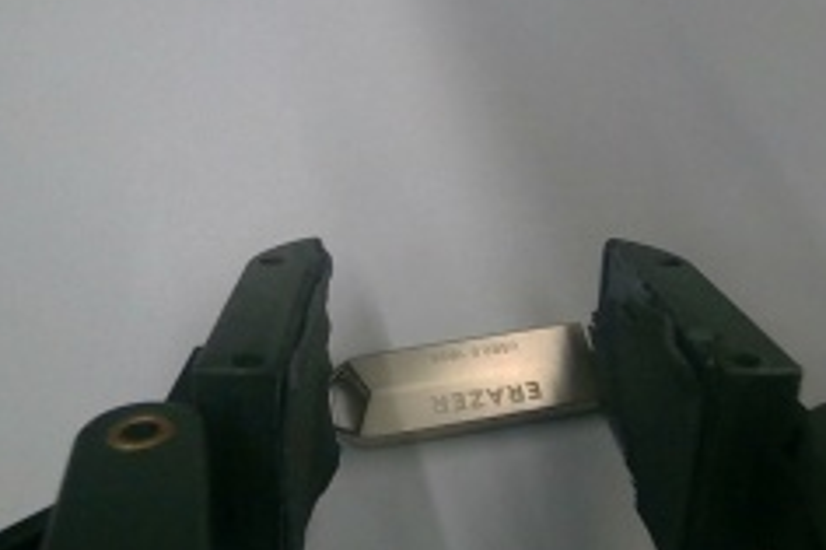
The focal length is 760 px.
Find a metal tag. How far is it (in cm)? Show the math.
Pixel: (460, 390)
Edge pixels: (455, 340), (469, 430)
Apparent size = √((469 - 455)² + (430 - 340)²) = 91 px
Real size ≈ 1.3 cm
Depth = focal length · real size / apparent size = 760 · 1.3 / 91 = 10.9 cm
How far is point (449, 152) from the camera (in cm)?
13.1
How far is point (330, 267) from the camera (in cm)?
11.5
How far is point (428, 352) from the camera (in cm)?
11.0
